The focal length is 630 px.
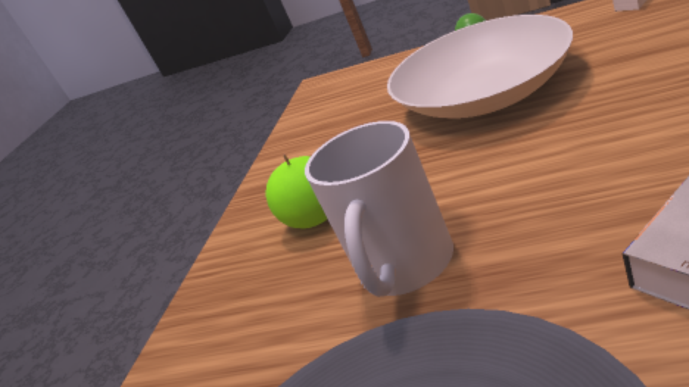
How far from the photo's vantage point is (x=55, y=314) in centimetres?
194.6

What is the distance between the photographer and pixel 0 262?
2.42 m

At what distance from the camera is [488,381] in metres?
0.33

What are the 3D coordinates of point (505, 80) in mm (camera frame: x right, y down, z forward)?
(164, -114, 612)

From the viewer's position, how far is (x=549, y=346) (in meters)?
0.32

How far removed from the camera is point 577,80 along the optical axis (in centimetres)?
56.3

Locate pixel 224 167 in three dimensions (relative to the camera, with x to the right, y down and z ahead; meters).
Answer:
(-0.424, -0.099, 2.354)

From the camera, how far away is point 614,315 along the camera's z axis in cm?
33.4

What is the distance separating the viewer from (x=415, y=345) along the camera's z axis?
363 mm

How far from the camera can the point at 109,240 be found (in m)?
2.21

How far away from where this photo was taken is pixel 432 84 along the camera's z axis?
653 millimetres
